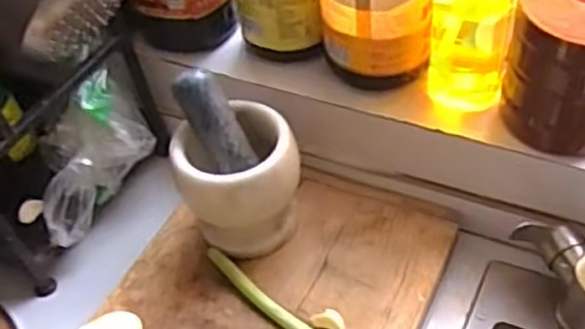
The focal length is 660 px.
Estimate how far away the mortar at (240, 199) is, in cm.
62.3
